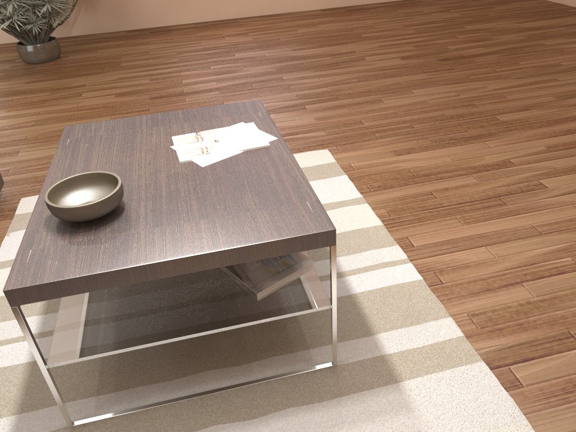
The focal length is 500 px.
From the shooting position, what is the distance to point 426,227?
7.61ft

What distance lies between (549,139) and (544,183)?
1.92 feet

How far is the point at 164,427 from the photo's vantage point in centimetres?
150

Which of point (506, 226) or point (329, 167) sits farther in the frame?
point (329, 167)

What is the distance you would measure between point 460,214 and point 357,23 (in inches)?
168

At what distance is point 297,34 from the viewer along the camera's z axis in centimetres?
569

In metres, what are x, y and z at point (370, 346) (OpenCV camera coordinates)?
(0.29, 0.45, 1.72)

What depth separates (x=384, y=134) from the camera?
10.6 feet

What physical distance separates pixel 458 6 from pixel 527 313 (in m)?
5.74

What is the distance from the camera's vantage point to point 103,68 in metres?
4.94

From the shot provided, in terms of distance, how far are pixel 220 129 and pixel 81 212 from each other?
747 millimetres

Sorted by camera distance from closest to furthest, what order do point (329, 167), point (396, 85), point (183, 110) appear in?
point (183, 110)
point (329, 167)
point (396, 85)

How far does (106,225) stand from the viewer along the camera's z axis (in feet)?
4.75

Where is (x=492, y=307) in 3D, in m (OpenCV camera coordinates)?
(0.76, 0.34, 1.86)

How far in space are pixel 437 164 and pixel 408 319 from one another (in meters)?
1.29

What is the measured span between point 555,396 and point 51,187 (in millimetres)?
1650

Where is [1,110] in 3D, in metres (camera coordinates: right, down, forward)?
(-2.34, -0.86, 4.06)

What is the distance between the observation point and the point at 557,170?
2.70 meters

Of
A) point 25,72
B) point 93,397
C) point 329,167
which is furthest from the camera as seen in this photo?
point 25,72

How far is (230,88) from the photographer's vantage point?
13.8 feet

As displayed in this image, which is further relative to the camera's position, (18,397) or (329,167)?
(329,167)

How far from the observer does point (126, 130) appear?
2.05 metres

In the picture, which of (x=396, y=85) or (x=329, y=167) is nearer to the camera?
(x=329, y=167)
